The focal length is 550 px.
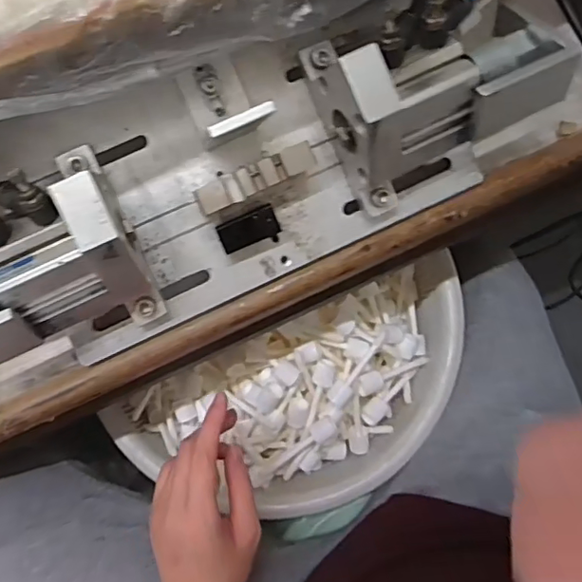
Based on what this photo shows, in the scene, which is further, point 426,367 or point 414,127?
point 426,367

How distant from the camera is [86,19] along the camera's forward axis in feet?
0.66

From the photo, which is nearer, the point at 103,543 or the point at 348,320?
the point at 103,543

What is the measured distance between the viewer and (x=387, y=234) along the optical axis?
35.9 cm

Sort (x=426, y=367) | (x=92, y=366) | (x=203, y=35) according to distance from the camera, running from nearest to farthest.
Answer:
(x=203, y=35) → (x=92, y=366) → (x=426, y=367)

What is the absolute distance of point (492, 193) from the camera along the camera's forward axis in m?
0.37

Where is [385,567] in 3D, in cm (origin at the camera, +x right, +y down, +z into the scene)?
(6.2, 18.5, 40.4)

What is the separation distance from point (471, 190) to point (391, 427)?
0.867 ft

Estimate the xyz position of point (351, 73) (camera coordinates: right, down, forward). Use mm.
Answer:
(30, -109, 267)

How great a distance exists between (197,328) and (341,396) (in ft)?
0.65

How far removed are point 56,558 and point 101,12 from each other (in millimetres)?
374

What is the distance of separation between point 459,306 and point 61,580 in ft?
1.32

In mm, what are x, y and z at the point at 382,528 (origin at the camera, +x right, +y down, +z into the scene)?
(64, 170, 430)

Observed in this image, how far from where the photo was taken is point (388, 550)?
16.25 inches

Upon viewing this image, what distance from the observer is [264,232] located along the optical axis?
1.051 feet

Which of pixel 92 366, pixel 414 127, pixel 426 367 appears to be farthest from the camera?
pixel 426 367

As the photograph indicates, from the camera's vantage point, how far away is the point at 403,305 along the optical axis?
58.0cm

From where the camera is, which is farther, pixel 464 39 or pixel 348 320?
pixel 348 320

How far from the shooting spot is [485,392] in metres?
0.50

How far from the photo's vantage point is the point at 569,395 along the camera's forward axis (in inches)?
21.28

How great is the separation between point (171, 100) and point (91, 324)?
14.6cm

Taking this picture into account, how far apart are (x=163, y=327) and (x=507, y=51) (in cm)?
25.5

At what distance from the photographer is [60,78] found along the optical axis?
0.725 ft
